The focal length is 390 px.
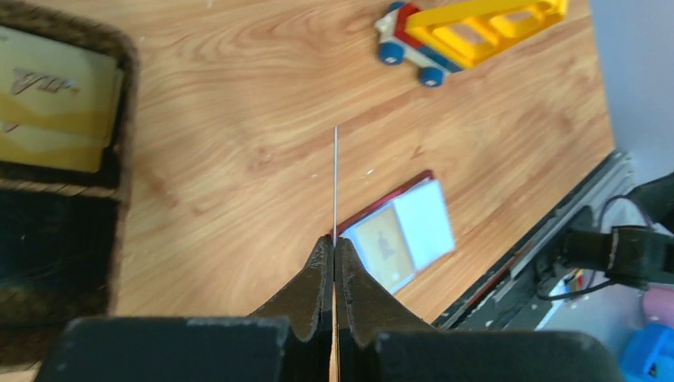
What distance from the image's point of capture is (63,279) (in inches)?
9.66

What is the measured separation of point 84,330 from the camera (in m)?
0.033

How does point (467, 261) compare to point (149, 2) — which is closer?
point (149, 2)

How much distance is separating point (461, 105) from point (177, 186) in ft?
1.187

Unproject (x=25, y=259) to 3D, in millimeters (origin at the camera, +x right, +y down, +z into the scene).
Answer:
(-190, 42, 234)

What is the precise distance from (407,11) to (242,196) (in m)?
0.244

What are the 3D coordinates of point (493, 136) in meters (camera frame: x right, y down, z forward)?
(0.220, -0.077, 0.543)

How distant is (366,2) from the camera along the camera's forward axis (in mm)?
415

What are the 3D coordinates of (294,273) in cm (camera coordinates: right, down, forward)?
(-4.1, 8.0, 37.3)

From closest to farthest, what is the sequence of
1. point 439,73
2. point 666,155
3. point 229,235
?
point 229,235 < point 439,73 < point 666,155

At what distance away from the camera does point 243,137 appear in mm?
344

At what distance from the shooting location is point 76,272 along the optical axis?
0.818 feet

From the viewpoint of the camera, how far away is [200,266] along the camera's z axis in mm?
325

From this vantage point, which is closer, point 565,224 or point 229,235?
point 229,235

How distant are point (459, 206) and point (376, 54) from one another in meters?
0.220

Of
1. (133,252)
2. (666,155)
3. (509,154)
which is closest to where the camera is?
(133,252)

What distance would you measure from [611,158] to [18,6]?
90.3 centimetres

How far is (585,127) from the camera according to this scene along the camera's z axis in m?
0.691

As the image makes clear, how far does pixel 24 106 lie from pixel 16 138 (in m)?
0.020

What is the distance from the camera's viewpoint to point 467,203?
51.4cm

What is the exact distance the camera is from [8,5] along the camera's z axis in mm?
199

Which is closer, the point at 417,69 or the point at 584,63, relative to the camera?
the point at 417,69

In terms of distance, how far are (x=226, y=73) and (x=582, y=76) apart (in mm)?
642
